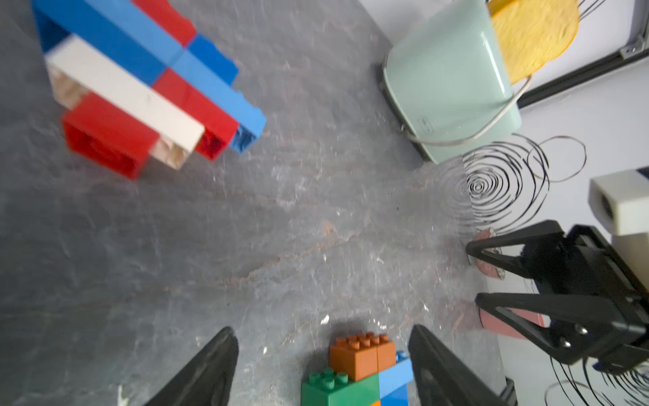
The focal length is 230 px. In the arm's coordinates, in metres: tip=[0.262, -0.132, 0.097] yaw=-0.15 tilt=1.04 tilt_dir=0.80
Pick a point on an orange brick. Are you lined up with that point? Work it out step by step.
Orange brick: at (352, 353)
Spot straight below the gripper: (229, 314)
Offset right in the picture: about 0.096 m
Offset up in the picture: about -0.034 m
Picture right, in the arm's axes = (cos(yaw), sin(yaw)) = (cos(-0.15), sin(-0.15)) = (0.989, -0.149)
Picture up, in the arm's axes = (-sin(yaw), cos(yaw)) = (0.149, 0.989)
Move = offset right * picture right + offset up * picture up = 0.096 * (0.989, -0.149) + (-0.034) * (0.149, 0.989) = (0.090, -0.048) m
Goal = tip + move = (0.262, -0.132) + (0.090, -0.048) = (0.352, -0.180) m
Distance to move = sqrt(0.090^2 + (-0.048)^2) = 0.102 m
Lined up (within 0.02 m)? 0.102 >= 0.02, so no
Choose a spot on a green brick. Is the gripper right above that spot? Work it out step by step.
Green brick: at (328, 389)
Spot straight below the gripper: (229, 314)
Offset right in the picture: about 0.070 m
Offset up in the picture: about -0.053 m
Picture right, in the arm's axes = (cos(yaw), sin(yaw)) = (cos(-0.15), sin(-0.15)) = (0.989, -0.149)
Picture up, in the arm's axes = (-sin(yaw), cos(yaw)) = (0.149, 0.989)
Move = offset right * picture right + offset up * picture up = 0.070 * (0.989, -0.149) + (-0.053) * (0.149, 0.989) = (0.061, -0.063) m
Goal = tip + move = (0.262, -0.132) + (0.061, -0.063) = (0.323, -0.195) m
Distance to move = sqrt(0.061^2 + (-0.063)^2) = 0.088 m
Lined up (within 0.02 m)? 0.088 >= 0.02, so no
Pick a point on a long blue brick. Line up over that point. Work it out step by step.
Long blue brick: at (73, 14)
Spot straight below the gripper: (229, 314)
Offset right in the picture: about -0.104 m
Offset up in the picture: about 0.135 m
Picture right, in the arm's axes = (cos(yaw), sin(yaw)) = (cos(-0.15), sin(-0.15)) = (0.989, -0.149)
Picture up, in the arm's axes = (-sin(yaw), cos(yaw)) = (0.149, 0.989)
Move = offset right * picture right + offset up * picture up = -0.104 * (0.989, -0.149) + 0.135 * (0.149, 0.989) = (-0.083, 0.149) m
Goal = tip + move = (0.262, -0.132) + (-0.083, 0.149) = (0.179, 0.017) m
Distance to move = sqrt((-0.083)^2 + 0.149^2) = 0.171 m
Lined up before moving (within 0.02 m)? 0.171 >= 0.02, so no
